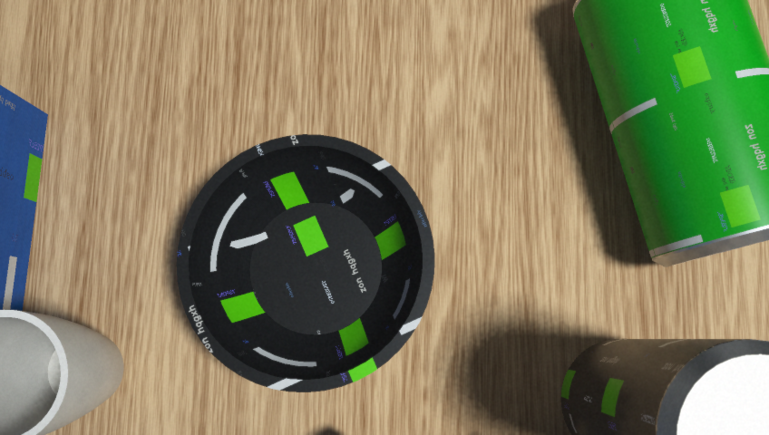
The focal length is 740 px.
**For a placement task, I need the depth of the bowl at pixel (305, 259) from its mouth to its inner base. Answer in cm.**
3

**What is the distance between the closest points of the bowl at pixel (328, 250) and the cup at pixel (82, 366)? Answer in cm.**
4

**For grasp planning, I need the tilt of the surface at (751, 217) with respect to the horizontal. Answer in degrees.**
13

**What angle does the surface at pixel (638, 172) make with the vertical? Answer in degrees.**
14

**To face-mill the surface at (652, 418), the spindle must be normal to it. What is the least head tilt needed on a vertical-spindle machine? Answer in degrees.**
89

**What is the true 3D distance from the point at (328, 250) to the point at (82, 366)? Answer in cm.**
11

